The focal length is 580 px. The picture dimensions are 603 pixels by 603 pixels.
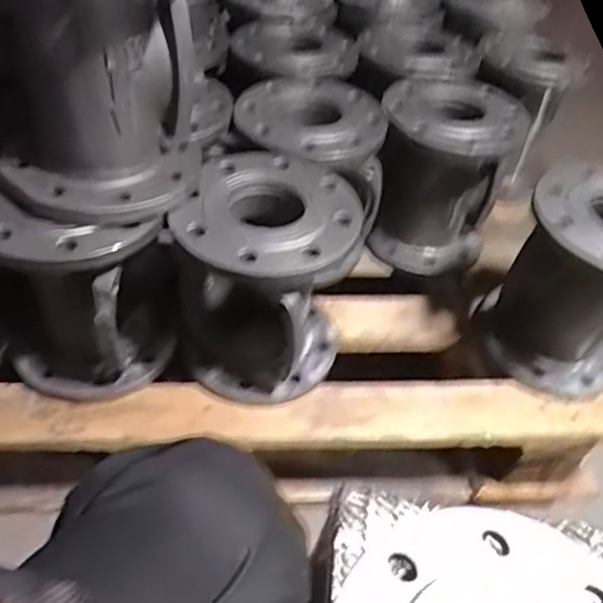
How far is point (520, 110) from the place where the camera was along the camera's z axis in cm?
75.3

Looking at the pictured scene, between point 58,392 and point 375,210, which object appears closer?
point 58,392

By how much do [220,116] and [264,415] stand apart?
36.2cm

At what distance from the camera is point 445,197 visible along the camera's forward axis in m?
0.789

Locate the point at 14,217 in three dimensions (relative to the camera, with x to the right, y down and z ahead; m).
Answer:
(-0.272, -0.080, 0.550)

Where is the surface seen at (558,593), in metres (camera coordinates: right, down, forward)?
(0.144, 0.164, 0.326)

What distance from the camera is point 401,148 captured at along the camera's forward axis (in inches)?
27.86

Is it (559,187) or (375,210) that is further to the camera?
(375,210)

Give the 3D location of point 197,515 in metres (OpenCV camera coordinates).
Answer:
(-0.055, 0.113, 0.306)

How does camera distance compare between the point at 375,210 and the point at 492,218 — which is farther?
the point at 492,218

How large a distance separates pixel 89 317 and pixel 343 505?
319mm

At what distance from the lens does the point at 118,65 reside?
0.476m

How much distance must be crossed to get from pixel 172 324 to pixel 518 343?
450 mm

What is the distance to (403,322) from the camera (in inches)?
30.94

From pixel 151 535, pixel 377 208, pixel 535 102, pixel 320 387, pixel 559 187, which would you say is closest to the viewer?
pixel 151 535

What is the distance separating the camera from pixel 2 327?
662mm

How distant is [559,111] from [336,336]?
0.542 meters

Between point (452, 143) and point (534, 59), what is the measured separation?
0.315m

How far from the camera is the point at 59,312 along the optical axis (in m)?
0.582

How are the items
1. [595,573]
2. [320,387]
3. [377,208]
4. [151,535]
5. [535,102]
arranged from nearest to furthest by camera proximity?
[151,535]
[595,573]
[320,387]
[377,208]
[535,102]

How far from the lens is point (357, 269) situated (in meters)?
0.848

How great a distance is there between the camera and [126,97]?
20.42 inches

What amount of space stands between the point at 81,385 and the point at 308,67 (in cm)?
50.0
